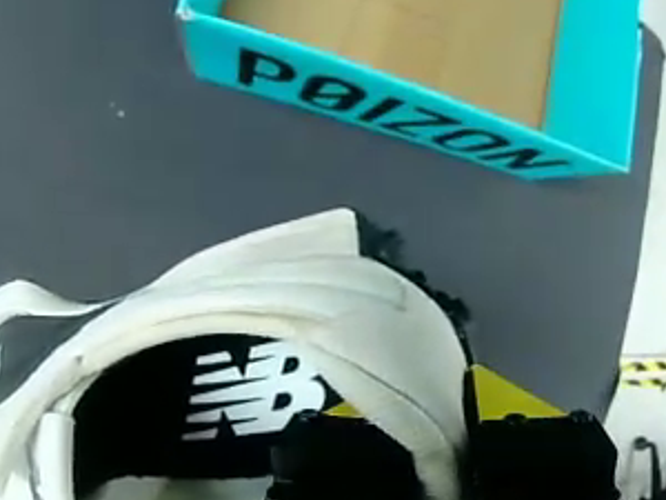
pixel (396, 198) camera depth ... 48.8 cm
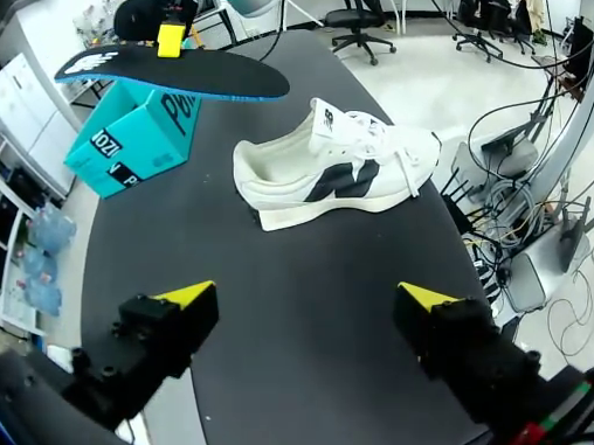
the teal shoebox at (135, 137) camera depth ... 36.9 cm
